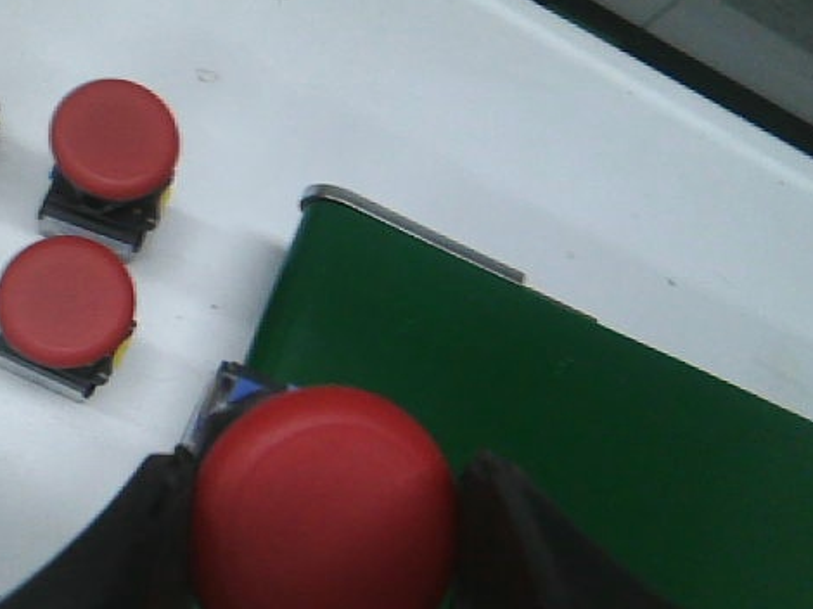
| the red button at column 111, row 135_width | 1.5 in |
